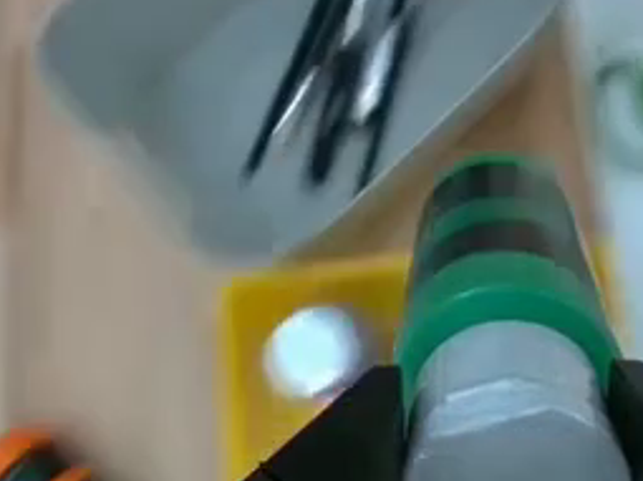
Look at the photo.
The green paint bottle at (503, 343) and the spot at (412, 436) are 1.7 cm apart.
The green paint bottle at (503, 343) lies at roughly 10.0 cm from the camera.
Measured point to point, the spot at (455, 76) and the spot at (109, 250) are 18.4 cm apart.
